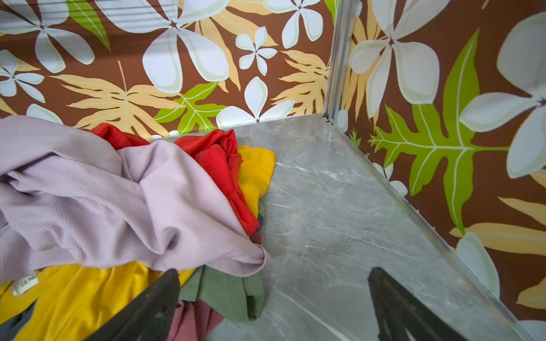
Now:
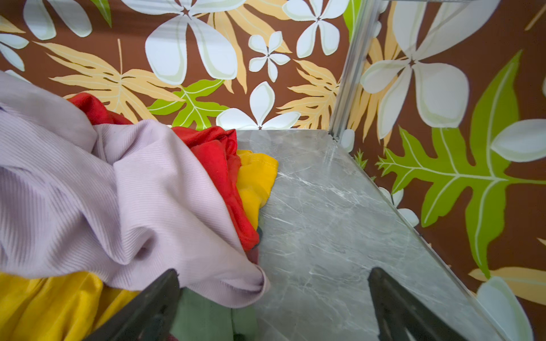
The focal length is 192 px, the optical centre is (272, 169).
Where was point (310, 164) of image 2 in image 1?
[305, 150]
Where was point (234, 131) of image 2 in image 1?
[232, 131]
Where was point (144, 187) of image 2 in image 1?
[165, 198]
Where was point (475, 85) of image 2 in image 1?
[444, 63]
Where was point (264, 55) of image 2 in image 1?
[252, 52]
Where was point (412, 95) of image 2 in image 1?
[394, 73]
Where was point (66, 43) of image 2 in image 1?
[75, 73]
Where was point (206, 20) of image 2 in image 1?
[193, 29]
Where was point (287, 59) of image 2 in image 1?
[275, 51]
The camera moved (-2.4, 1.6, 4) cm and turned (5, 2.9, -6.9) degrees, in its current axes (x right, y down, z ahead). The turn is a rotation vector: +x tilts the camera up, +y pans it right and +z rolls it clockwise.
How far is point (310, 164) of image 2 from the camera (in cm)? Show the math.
In image 1: (305, 150)
Lens distortion: small
Corrected for the turn = (305, 150) rotated by (-5, -2.9, 6.9) degrees = (296, 170)
Parallax in x = 296 − 310 = -14 px
Pixels from centre = 296 − 272 = 24 px
Depth = (focal length × move right − pixels from centre × move ahead) ÷ parallax = (192 × (-2.4) − 24 × 4) ÷ (-14) = (-460.8 − 96) ÷ (-14) = -556.8 ÷ (-14) = 39.8 cm
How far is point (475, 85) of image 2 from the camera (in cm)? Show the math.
In image 1: (444, 63)
Lens distortion: small, but non-square pixels can throw off triangulation
Depth ≈ 24.8 cm
